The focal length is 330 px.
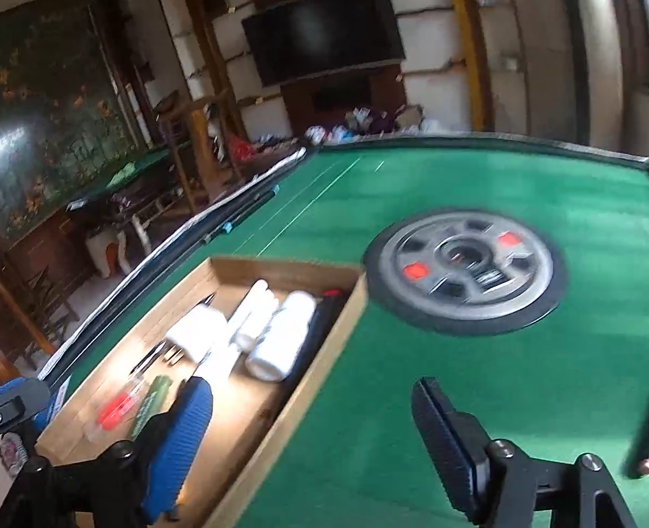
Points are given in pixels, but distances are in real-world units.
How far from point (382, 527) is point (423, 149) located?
693 millimetres

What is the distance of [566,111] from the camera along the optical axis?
5.148 feet

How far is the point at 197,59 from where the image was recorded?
8.613 ft

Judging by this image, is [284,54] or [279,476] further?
[284,54]

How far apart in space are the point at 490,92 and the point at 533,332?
2.27m

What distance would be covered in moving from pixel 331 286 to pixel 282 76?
266.7cm

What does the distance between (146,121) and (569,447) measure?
393.5cm

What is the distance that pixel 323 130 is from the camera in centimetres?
262.1

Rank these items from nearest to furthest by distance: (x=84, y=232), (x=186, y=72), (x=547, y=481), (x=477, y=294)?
(x=547, y=481), (x=477, y=294), (x=84, y=232), (x=186, y=72)

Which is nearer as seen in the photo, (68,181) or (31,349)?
(31,349)

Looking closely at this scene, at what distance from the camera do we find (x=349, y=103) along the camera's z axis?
2.46m

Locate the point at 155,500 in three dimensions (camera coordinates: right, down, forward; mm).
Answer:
(-40, 55, 56)

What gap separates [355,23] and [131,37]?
2556 millimetres

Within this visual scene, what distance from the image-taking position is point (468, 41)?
1733 mm

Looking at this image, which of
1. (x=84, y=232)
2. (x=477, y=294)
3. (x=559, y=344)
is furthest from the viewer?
(x=84, y=232)

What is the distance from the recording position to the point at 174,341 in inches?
11.63

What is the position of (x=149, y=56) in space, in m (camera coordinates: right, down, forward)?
(-1.895, -2.359, 2.799)

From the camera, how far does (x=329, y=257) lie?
402mm

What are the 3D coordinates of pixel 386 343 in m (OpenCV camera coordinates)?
(0.053, 0.067, 0.273)

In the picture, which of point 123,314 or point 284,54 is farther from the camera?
point 284,54

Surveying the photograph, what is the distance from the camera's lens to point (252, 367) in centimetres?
25.3

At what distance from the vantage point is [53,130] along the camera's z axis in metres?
2.09

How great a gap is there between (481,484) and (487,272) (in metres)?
0.29
